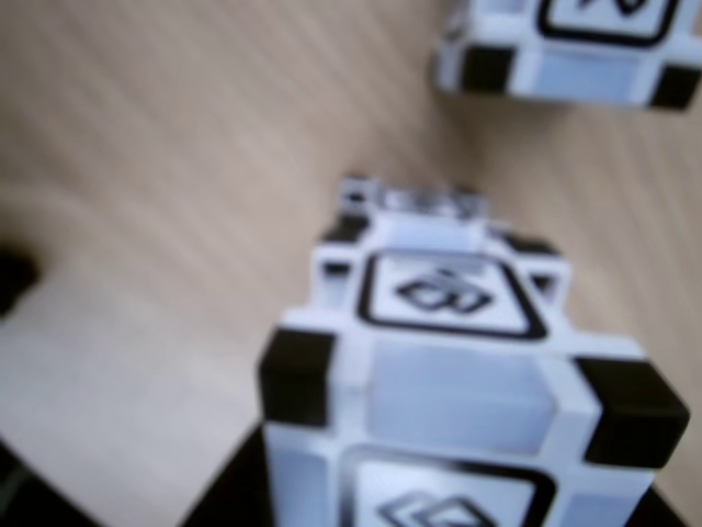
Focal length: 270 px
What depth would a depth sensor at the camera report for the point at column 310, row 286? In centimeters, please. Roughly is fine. 16 cm
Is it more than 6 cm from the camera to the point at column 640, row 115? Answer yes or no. yes
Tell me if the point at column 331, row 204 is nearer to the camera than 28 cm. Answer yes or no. yes
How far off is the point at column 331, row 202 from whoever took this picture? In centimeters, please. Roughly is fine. 14 cm
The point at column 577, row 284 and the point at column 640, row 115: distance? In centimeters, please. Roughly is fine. 9 cm
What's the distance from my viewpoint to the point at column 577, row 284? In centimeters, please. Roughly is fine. 16 cm
